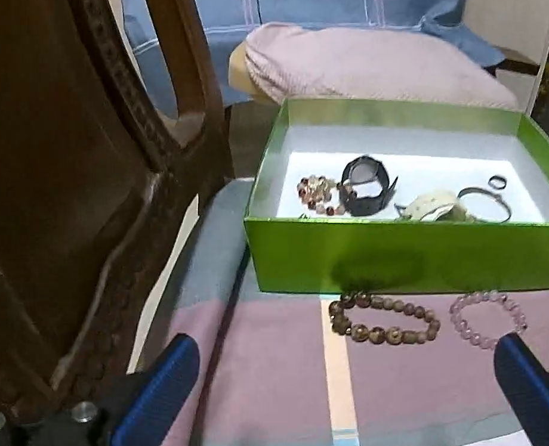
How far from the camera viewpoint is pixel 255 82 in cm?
44.2

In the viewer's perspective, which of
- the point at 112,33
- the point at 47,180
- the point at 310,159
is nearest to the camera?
the point at 47,180

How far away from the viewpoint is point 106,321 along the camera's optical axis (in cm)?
16.2

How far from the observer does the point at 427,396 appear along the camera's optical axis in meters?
0.195

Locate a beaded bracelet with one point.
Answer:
[320,196]

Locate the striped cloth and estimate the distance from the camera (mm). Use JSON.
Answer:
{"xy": [284, 390], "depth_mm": 212}

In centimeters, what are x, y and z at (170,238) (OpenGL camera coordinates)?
(-6.8, -0.9, -23.1)

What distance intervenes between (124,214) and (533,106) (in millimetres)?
1327

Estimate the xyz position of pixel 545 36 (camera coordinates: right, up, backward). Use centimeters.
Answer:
(83.4, 62.6, -82.5)

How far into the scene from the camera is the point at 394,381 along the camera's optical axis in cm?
20.8

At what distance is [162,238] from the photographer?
0.728 feet

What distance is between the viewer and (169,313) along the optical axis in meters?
0.235

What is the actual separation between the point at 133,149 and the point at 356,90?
269 millimetres

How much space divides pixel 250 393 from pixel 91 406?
0.156m

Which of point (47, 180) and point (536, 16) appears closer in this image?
point (47, 180)

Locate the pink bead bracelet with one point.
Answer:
(488, 312)

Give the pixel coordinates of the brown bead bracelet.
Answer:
(383, 324)

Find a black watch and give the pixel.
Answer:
(366, 186)

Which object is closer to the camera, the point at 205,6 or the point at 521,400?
the point at 521,400

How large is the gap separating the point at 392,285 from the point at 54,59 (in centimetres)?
25.3

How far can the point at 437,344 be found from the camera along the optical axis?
22.2cm

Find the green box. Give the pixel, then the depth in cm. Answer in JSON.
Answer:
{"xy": [428, 264], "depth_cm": 23.3}

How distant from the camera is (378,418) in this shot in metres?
0.191
